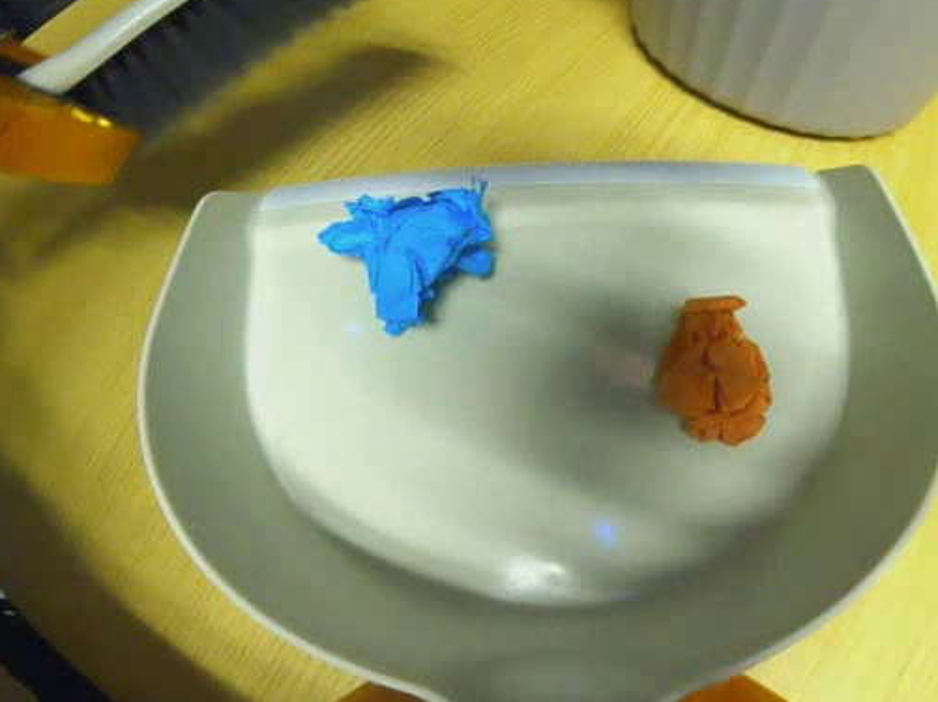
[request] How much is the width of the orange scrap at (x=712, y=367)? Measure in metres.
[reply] approx. 0.030 metres
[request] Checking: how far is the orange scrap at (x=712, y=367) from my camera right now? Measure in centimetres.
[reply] approx. 16.3 centimetres
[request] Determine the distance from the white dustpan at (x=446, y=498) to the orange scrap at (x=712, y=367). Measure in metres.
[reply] approx. 0.084 metres
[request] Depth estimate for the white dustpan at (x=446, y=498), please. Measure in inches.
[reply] approx. 6.4 inches
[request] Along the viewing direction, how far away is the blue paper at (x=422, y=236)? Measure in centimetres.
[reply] approx. 16.7 centimetres
